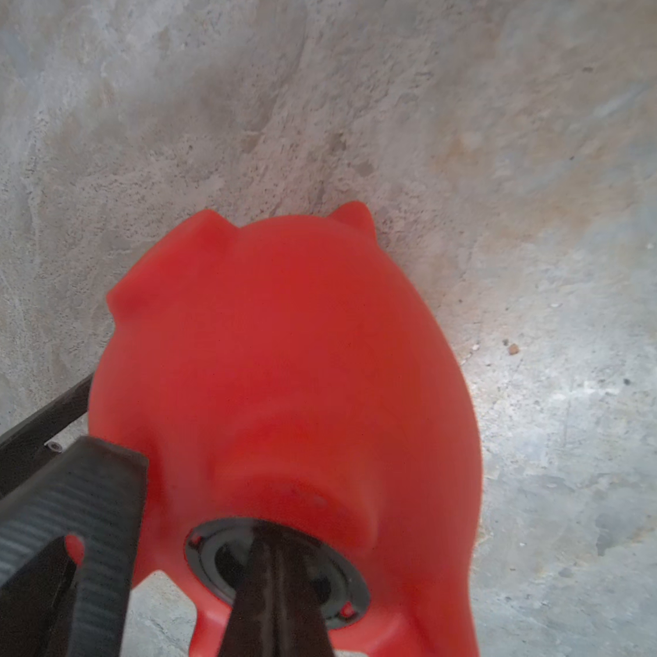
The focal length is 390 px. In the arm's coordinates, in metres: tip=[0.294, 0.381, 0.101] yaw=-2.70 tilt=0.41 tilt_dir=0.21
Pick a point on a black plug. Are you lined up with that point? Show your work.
Black plug: at (209, 554)
Where the gripper would land: (355, 378)
Offset right in the image ≈ -0.013 m
Offset up in the image ≈ 0.002 m
Image right, in the arm's axes = (cos(yaw), sin(yaw)) = (cos(-2.70), sin(-2.70)) = (-0.904, -0.427)
Image up, in the arm's axes = (-sin(yaw), cos(yaw)) = (0.427, -0.904)
Move = offset right * image right + offset up * image up = -0.013 * (-0.904, -0.427) + 0.002 * (0.427, -0.904) = (0.013, 0.004) m
Target = tip + move = (0.294, 0.381) + (0.013, 0.004) = (0.307, 0.385) m
Length of the move = sqrt(0.013^2 + 0.004^2) = 0.014 m
Lined up (within 0.02 m)? 0.014 < 0.02, so yes
